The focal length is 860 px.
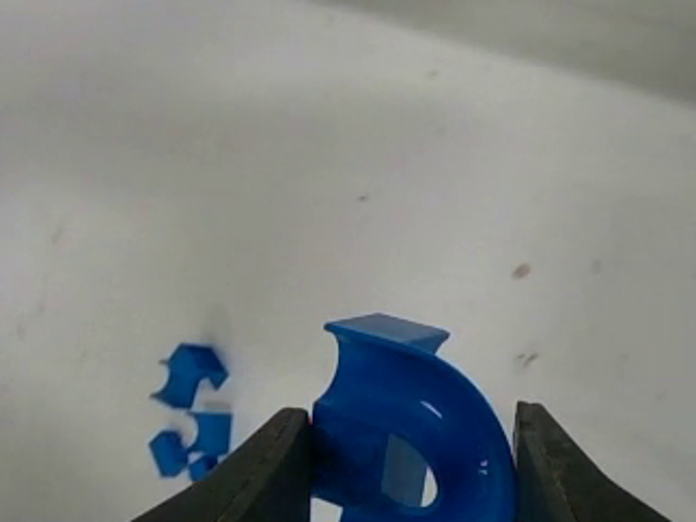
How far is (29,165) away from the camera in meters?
0.444

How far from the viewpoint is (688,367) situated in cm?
21.7

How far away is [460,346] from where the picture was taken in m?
0.265

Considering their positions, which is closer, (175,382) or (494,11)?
(494,11)

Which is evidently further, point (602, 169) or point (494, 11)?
point (494, 11)

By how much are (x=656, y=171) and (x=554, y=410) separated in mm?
74

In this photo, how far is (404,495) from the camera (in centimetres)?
15.4

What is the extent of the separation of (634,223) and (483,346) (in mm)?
59

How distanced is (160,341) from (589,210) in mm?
191

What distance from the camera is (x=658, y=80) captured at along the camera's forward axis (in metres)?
0.237

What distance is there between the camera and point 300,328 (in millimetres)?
309

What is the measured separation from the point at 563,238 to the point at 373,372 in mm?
117

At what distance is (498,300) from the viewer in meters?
0.258

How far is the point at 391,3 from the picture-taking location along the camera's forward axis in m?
0.307

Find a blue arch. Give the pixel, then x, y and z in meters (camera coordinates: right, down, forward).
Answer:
(421, 486), at (0.014, 0.042, 0.157)

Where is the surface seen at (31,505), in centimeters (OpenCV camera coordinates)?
(-14.3, 11.2, 39.7)

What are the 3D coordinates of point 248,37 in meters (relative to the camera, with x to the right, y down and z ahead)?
(-0.039, -0.089, 0.353)

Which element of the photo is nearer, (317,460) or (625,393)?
(317,460)
